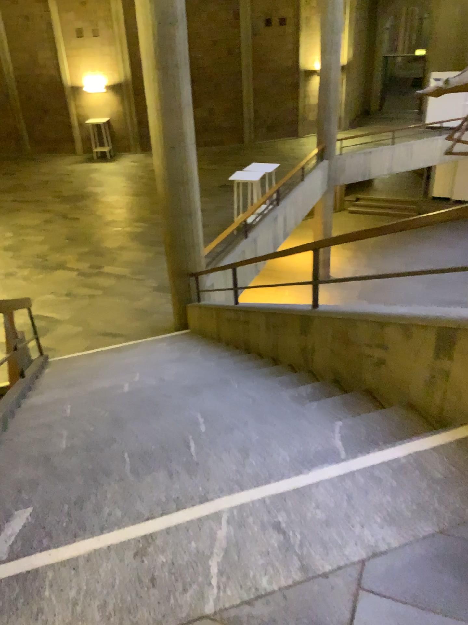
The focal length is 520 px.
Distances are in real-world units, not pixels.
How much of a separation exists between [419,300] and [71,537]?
197 centimetres

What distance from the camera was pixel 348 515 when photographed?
1.59m

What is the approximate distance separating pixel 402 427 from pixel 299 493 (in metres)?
0.68

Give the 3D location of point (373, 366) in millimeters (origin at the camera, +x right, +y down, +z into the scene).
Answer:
(688, 297, 2561)

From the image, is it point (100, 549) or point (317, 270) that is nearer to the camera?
point (100, 549)

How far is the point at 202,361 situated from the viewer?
14.8ft

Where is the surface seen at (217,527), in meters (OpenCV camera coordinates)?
(-0.05, 0.67, 1.58)

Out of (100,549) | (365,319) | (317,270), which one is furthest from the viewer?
(317,270)

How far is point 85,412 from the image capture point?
10.9 ft

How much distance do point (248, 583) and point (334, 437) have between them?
0.84 metres

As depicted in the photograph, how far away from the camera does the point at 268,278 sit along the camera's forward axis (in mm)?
4148

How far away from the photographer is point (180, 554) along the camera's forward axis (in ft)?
4.94

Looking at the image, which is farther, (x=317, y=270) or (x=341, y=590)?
(x=317, y=270)

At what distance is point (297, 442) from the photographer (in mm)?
2195

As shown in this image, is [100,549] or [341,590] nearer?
[341,590]

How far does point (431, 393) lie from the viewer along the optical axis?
2113 millimetres

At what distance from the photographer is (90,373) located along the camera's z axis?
469 centimetres

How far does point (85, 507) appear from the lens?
187 cm

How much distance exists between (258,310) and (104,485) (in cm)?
235

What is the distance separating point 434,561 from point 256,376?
218 cm

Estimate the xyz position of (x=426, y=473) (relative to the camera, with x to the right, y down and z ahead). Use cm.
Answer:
(64, 56, 173)

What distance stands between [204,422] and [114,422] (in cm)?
61

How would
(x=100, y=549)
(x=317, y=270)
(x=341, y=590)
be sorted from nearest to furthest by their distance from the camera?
(x=341, y=590), (x=100, y=549), (x=317, y=270)
